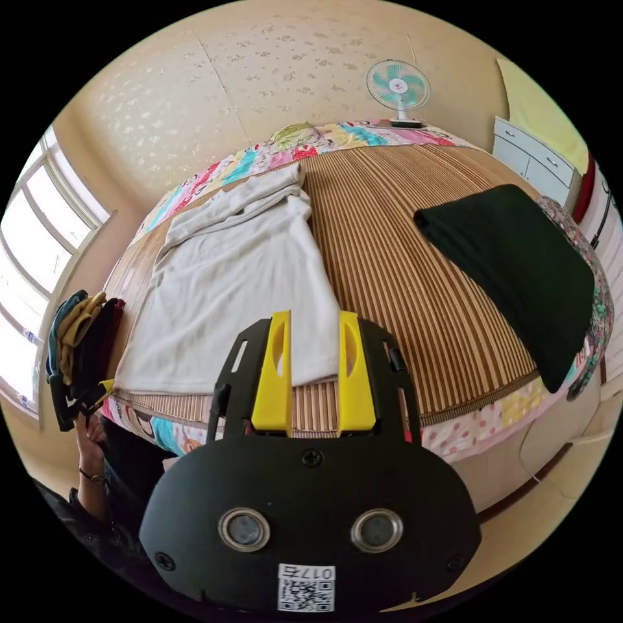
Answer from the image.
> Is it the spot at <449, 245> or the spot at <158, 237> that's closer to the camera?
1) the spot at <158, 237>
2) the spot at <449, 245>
2
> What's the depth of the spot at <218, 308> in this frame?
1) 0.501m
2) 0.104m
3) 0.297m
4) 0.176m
3
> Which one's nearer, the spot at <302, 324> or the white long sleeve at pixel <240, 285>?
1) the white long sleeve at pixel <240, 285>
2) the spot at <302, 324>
2
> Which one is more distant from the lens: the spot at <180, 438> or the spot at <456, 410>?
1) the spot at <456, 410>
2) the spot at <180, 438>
2
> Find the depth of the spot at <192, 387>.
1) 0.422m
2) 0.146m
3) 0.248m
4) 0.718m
3
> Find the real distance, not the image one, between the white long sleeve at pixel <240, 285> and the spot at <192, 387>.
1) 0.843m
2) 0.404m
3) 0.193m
3
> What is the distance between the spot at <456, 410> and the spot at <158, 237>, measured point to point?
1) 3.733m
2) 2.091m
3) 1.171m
3
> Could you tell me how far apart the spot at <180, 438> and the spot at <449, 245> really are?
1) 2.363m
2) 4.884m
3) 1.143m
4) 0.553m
4
